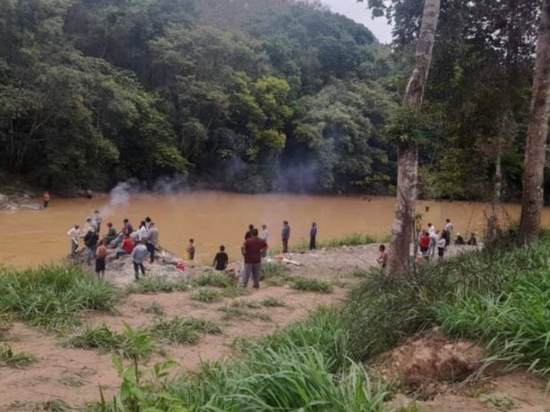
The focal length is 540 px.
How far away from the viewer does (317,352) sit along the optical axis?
3957 millimetres

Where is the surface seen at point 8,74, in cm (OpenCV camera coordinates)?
(-1400, -689, 2809)

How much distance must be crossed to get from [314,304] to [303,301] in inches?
18.6

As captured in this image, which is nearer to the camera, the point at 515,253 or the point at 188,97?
the point at 515,253

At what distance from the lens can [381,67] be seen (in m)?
50.8

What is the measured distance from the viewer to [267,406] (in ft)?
10.4

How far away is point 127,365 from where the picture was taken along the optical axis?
233 inches

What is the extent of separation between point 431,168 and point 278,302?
9.08 m

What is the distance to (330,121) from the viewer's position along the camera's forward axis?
138 ft

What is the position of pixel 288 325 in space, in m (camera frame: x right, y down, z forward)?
(0.17, 1.54, 7.01)

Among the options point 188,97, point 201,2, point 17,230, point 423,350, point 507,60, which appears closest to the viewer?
point 423,350

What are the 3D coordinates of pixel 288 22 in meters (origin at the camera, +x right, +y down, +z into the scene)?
(1.29, -18.23, 54.08)

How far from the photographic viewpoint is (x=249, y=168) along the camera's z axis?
4164cm

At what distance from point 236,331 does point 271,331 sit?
19.7 inches

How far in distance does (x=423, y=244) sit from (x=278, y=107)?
2609 cm

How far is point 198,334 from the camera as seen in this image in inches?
280

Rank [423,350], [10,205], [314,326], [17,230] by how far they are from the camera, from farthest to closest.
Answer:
[10,205], [17,230], [314,326], [423,350]

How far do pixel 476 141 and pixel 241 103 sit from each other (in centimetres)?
2695

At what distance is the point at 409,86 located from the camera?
32.8ft

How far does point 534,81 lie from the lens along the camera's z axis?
10077 millimetres

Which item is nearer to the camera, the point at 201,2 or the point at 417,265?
the point at 417,265

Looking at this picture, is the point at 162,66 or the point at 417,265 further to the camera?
the point at 162,66

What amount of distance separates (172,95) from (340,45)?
63.0ft
